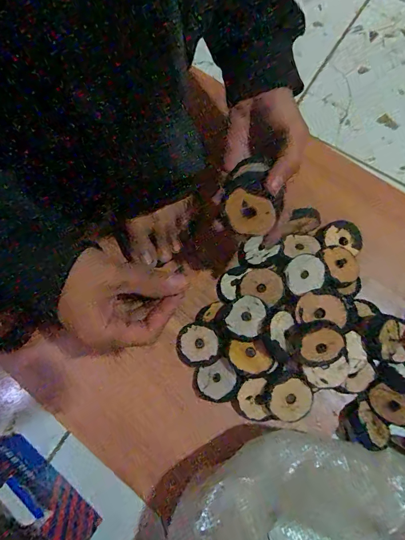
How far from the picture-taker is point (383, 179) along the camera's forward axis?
1.574ft

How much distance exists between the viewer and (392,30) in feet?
1.786

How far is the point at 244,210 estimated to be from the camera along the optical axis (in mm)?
306

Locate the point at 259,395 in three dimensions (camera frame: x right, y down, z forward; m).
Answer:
(0.062, 0.138, 0.386)

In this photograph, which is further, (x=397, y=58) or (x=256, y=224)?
(x=397, y=58)

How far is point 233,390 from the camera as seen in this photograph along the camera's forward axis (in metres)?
0.386

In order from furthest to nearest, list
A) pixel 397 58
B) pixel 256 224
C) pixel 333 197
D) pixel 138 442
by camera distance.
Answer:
pixel 397 58 > pixel 333 197 > pixel 138 442 > pixel 256 224

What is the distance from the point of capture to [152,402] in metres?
0.413

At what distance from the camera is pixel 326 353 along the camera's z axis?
1.119 ft

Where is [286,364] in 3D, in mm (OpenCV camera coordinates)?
(87, 98, 367)

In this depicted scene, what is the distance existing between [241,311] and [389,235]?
235 mm

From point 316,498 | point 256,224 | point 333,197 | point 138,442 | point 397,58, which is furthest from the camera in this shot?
point 397,58

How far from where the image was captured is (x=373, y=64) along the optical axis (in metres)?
0.529

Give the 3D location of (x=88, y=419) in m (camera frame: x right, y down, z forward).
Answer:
(-0.130, 0.172, 0.404)

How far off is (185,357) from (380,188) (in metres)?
0.341

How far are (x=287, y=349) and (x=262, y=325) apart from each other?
0.116 feet

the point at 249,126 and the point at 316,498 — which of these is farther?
the point at 316,498

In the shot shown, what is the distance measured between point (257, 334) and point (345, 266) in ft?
0.453

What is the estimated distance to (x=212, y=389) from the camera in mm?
389

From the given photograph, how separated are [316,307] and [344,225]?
12.7 centimetres

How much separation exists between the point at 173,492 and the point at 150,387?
112 millimetres

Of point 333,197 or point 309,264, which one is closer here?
point 309,264

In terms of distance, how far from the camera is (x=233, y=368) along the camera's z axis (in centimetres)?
38.6
